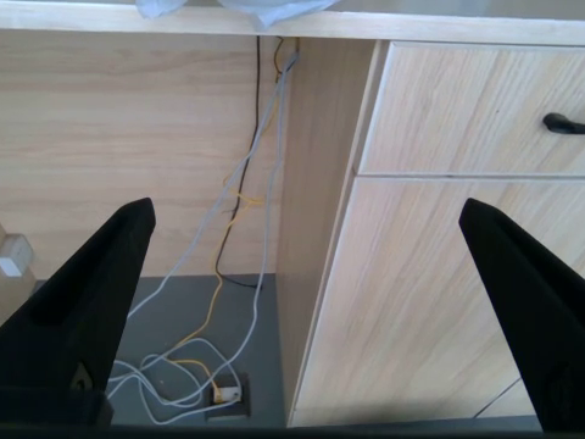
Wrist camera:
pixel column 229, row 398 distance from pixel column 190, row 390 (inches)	4.2
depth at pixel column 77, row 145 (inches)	36.8
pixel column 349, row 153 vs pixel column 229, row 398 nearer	pixel column 349, row 153
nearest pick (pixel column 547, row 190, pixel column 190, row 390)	pixel column 547, row 190
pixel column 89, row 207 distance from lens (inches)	42.0
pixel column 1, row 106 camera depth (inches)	33.8
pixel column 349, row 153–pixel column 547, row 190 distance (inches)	8.3
